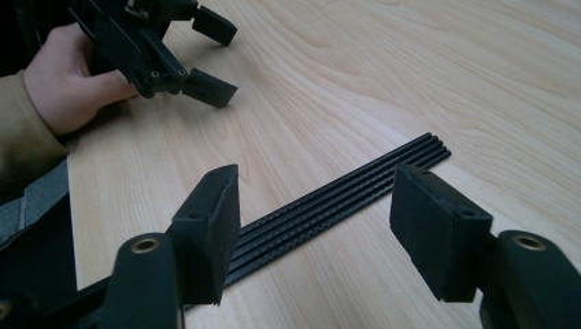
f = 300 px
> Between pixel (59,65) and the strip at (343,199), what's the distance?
It's about 23.9 cm.
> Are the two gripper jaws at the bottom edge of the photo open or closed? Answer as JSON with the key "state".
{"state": "open"}
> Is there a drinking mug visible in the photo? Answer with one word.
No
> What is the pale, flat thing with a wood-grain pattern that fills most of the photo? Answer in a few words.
A table top
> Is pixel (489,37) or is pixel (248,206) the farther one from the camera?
I think pixel (489,37).
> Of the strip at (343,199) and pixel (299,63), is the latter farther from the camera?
yes
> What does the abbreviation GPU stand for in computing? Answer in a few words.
Graphics processing unit
